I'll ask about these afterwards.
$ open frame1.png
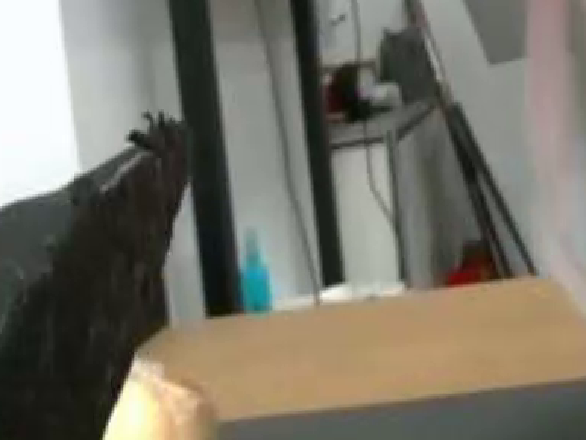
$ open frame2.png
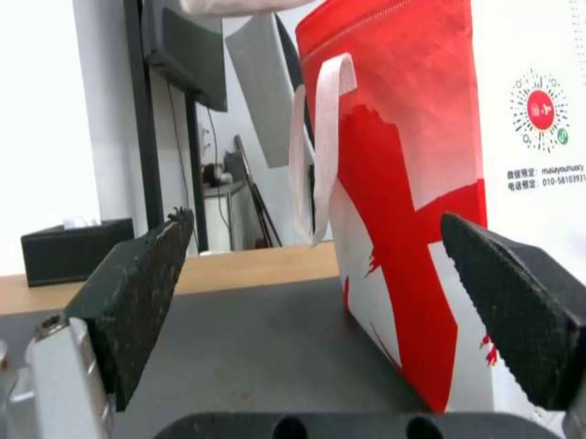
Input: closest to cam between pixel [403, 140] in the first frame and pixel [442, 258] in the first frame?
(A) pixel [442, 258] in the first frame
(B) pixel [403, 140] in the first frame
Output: (B) pixel [403, 140] in the first frame
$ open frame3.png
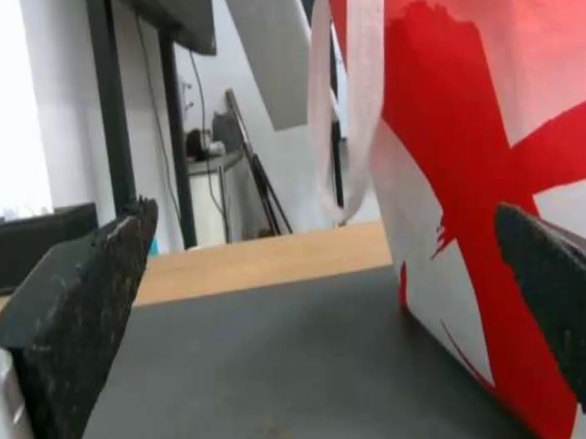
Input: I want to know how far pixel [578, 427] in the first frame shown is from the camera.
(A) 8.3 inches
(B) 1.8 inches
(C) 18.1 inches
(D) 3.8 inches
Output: (C) 18.1 inches
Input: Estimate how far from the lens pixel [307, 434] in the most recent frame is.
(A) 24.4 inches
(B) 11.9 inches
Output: (B) 11.9 inches
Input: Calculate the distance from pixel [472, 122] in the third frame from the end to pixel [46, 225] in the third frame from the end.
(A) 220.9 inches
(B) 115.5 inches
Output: (B) 115.5 inches
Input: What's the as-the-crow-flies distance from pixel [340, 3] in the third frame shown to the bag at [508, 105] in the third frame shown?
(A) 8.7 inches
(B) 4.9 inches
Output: (B) 4.9 inches
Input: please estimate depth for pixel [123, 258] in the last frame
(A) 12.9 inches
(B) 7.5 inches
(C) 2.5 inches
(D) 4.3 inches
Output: (D) 4.3 inches
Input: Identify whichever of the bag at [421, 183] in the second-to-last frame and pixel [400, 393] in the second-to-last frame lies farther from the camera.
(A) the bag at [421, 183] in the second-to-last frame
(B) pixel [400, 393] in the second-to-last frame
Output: (B) pixel [400, 393] in the second-to-last frame
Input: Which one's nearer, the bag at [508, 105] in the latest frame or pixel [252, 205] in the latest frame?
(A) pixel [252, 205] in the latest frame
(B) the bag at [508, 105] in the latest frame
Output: (B) the bag at [508, 105] in the latest frame
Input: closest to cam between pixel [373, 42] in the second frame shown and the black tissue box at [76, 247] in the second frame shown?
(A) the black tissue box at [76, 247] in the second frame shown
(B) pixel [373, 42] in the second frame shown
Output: (B) pixel [373, 42] in the second frame shown
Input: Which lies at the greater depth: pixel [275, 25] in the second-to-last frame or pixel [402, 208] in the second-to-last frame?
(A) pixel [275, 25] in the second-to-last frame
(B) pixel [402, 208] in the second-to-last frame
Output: (A) pixel [275, 25] in the second-to-last frame
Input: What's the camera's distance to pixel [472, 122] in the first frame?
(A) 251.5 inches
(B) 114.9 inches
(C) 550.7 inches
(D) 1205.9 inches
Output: (B) 114.9 inches
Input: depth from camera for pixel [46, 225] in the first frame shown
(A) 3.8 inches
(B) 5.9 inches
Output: (A) 3.8 inches
